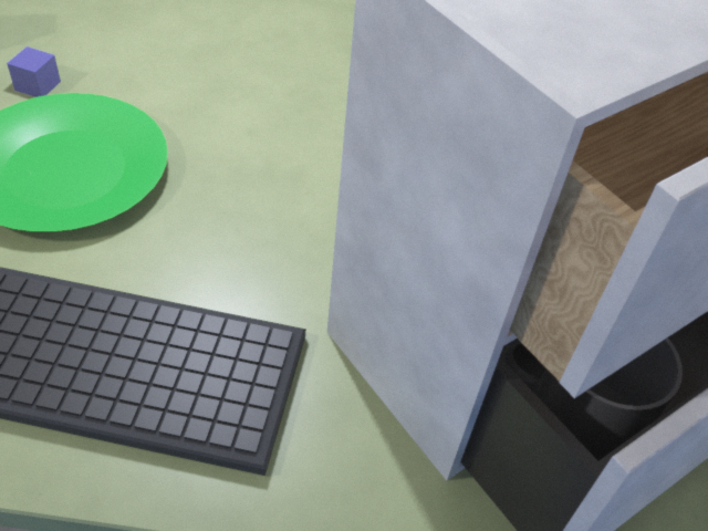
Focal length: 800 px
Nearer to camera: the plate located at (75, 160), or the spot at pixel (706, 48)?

the spot at pixel (706, 48)

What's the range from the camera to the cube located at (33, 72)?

32.6 inches

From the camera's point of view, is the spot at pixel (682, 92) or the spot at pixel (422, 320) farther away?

the spot at pixel (682, 92)

